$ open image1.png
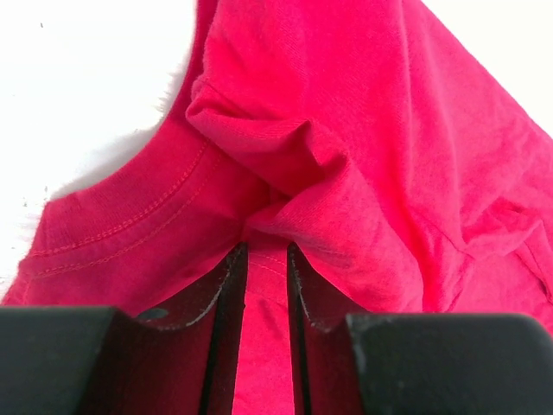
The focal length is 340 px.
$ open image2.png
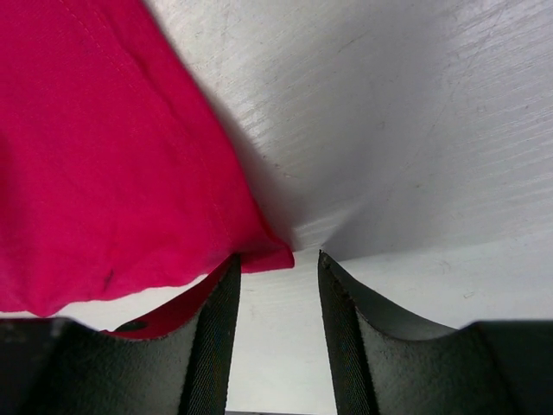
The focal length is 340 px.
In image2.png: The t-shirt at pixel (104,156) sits 8.2cm from the gripper's fingertips.
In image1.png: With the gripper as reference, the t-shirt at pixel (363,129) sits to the right.
